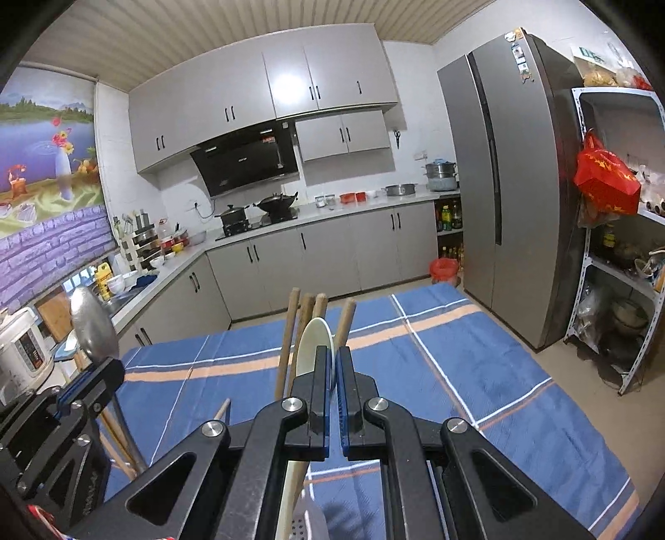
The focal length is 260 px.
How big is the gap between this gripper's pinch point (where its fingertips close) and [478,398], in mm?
232

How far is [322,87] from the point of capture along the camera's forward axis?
164.6 cm

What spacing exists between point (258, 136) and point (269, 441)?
2314 millimetres

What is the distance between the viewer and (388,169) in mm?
2323

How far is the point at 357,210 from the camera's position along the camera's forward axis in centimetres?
196.1

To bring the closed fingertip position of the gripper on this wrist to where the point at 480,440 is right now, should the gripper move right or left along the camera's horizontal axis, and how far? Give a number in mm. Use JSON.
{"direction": "right", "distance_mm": 43}

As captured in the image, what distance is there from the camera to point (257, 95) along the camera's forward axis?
1.612 metres

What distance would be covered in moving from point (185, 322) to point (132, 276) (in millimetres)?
520

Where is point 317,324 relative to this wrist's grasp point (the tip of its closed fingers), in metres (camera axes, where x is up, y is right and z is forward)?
(0.017, -0.007, 0.003)

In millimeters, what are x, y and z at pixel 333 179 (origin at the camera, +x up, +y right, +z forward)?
(1044, 46, 2320)

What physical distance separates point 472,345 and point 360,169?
7.642 ft

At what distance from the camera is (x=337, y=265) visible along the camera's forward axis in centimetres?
210.3

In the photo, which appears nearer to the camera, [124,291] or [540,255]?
[540,255]

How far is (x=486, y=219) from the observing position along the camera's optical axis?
136.8 centimetres

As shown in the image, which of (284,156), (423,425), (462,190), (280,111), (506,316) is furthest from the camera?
(284,156)

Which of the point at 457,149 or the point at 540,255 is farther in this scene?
the point at 457,149

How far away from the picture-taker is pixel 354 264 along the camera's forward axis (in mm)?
2118

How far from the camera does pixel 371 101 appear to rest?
173.8 centimetres

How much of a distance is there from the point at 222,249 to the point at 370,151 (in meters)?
1.645

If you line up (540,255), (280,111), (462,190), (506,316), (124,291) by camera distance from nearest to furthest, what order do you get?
(540,255), (124,291), (506,316), (462,190), (280,111)

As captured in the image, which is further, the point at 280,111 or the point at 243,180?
the point at 243,180

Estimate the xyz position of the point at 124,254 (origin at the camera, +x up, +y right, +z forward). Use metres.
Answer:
(0.249, -1.551, 1.481)

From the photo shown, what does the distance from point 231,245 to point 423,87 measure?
256.5 cm

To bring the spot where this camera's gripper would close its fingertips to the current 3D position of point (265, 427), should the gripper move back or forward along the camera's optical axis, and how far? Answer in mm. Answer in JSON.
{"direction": "back", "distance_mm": 63}

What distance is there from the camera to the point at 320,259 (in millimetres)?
2066

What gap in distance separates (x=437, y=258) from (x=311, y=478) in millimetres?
2272

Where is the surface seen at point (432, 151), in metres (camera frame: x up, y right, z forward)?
(1.453, 1.115, 2.282)
